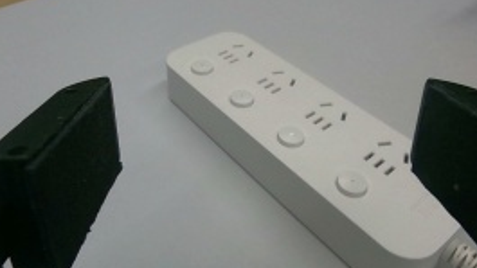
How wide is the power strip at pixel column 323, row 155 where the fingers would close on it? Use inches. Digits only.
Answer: 2.9
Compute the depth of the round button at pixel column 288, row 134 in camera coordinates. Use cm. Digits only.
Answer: 21.6
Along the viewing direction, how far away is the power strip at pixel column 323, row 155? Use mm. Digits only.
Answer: 207
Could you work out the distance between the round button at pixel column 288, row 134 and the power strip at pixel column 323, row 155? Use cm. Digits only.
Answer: 2.2
